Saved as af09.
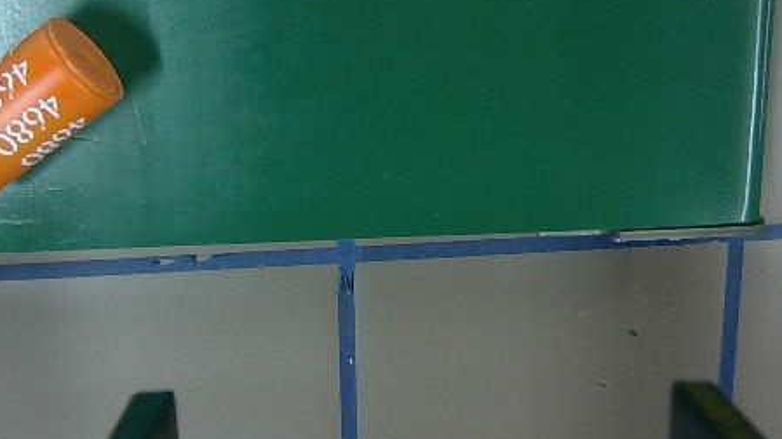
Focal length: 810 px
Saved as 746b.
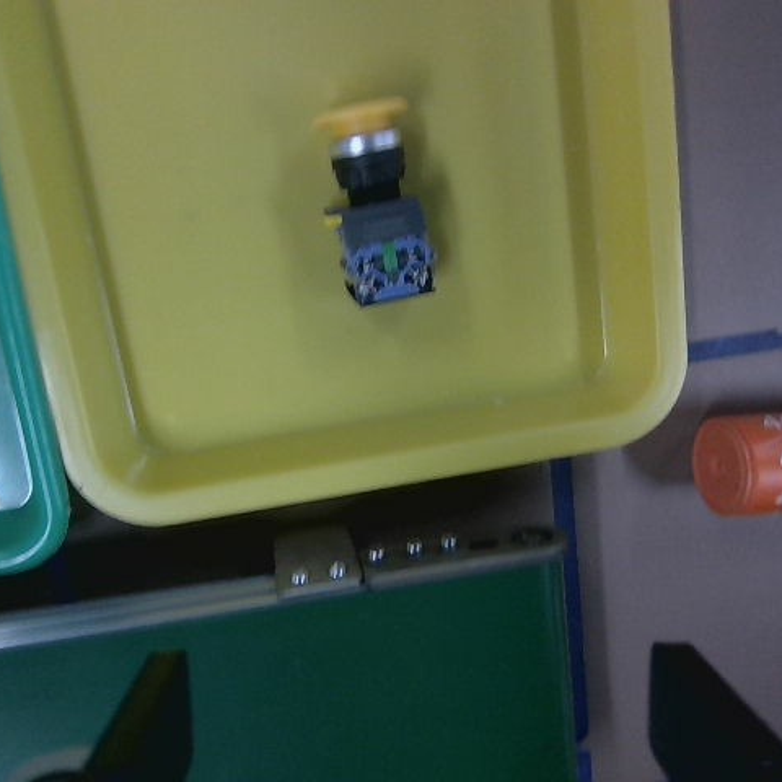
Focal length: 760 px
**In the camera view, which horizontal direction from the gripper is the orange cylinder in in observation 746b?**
right

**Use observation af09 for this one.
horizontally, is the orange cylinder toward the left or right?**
left

